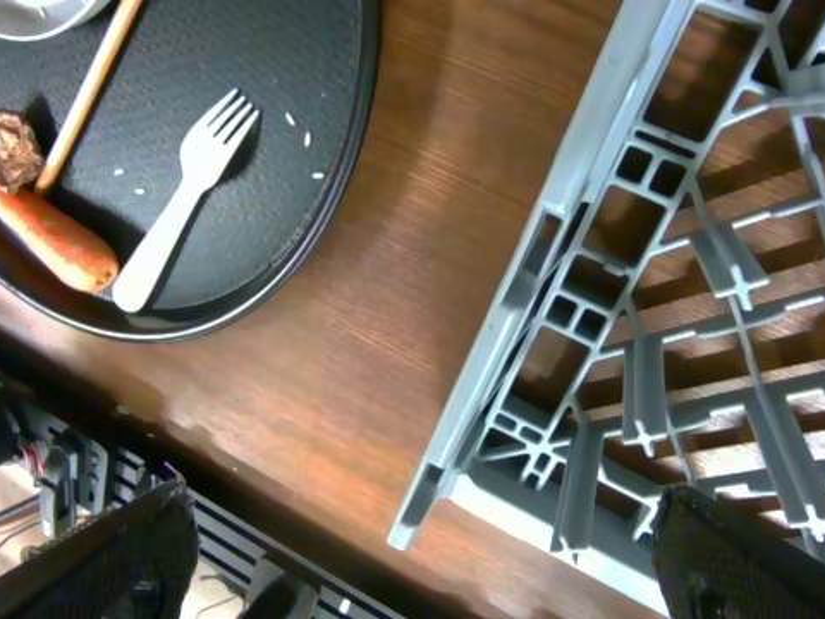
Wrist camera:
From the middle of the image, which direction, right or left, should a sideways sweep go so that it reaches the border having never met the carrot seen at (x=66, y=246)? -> right
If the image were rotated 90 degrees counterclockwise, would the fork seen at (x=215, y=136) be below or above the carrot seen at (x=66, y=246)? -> above
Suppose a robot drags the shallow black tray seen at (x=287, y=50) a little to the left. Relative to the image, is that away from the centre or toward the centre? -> away from the centre
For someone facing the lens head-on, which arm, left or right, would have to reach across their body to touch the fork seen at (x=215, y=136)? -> left
